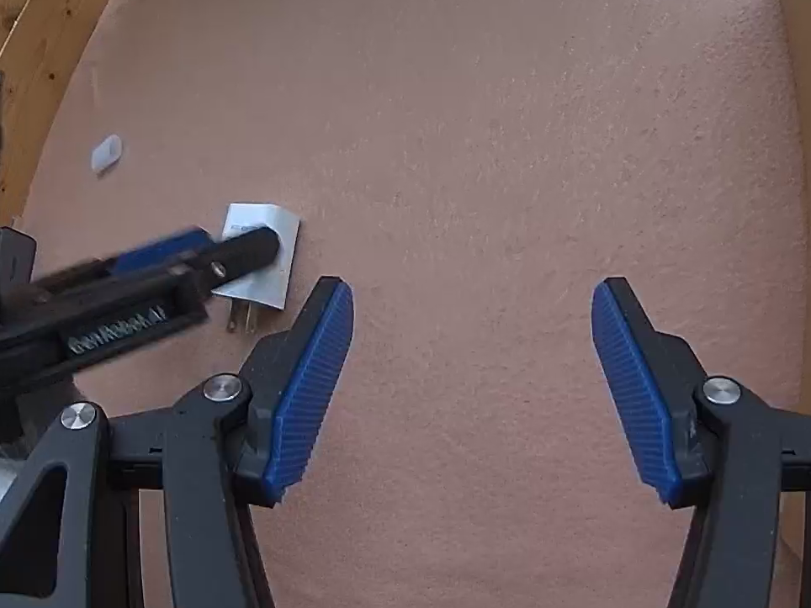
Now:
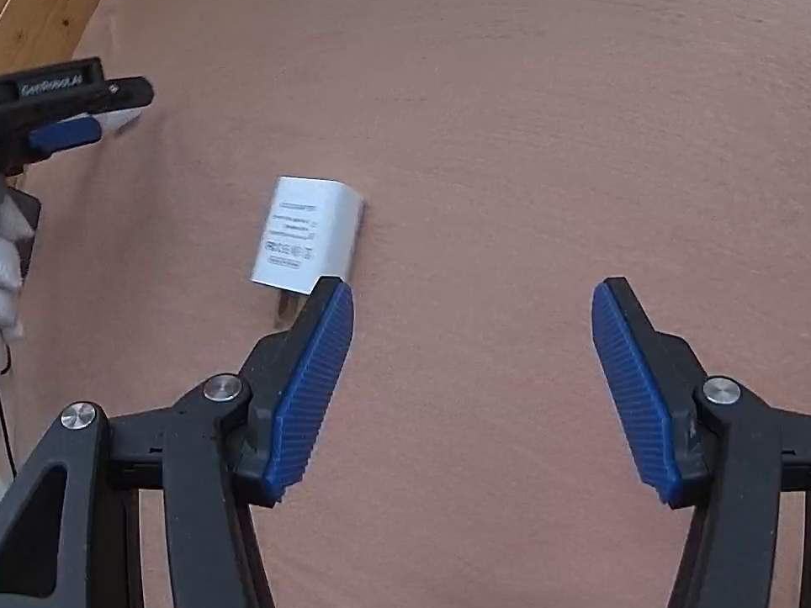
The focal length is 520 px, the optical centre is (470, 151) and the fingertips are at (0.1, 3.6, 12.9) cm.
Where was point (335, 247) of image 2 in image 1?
[278, 264]
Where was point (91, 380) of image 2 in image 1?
[80, 391]
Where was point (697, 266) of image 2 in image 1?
[583, 264]
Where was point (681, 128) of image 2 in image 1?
[570, 139]
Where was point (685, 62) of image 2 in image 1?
[576, 79]
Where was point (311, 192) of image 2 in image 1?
[254, 215]
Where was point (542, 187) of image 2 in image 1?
[451, 203]
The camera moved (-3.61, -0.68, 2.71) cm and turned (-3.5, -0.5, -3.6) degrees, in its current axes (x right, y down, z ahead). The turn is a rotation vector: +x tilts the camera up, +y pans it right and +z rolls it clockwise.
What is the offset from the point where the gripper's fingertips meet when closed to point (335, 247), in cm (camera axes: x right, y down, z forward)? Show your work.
Same point in image 1: (278, 264)
Lens distortion: too large to triangulate
Depth: about 19.3 cm
Right of the camera: about -5.2 cm
Down from the camera: about 3.7 cm
From the fingertips = (right, down, depth) - fingertips = (-5.2, 3.7, 19.3) - (0.1, 3.6, 12.9) = (-5.3, 0.1, 6.4) cm
Is that point where the fingertips would close? no
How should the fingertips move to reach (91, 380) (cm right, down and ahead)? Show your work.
Same point in image 1: (80, 391)
Lens distortion: too large to triangulate
Depth: about 22.3 cm
Right of the camera: about -22.3 cm
Down from the camera: about 13.5 cm
From the fingertips = (right, down, depth) - fingertips = (-22.3, 13.5, 22.3) - (0.1, 3.6, 12.9) = (-22.4, 9.9, 9.4) cm
Is that point where the fingertips would close? no
